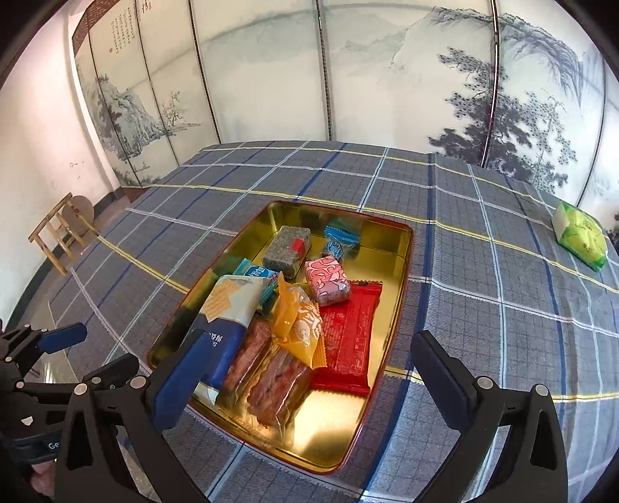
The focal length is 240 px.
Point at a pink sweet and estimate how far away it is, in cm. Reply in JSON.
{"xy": [327, 280], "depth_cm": 20.9}
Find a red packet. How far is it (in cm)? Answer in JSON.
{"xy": [347, 322], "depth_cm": 20.5}
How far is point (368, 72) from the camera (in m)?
0.501
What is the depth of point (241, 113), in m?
0.750
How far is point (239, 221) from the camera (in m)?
0.352
